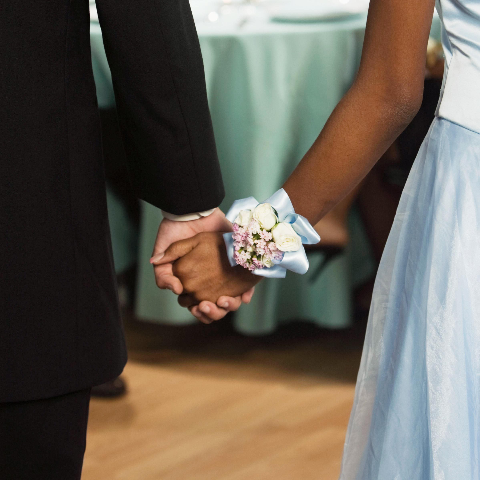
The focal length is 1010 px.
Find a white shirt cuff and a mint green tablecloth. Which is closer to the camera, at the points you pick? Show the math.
White shirt cuff: at (187, 215), depth ≈ 134.6 cm
Mint green tablecloth: at (263, 151), depth ≈ 217.9 cm
Comparison: 134.6 < 217.9
Closer to the camera: white shirt cuff
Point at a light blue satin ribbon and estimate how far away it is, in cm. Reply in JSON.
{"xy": [284, 216], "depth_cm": 128.2}
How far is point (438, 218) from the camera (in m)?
1.137
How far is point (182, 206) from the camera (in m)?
1.286
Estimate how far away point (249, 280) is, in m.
1.362
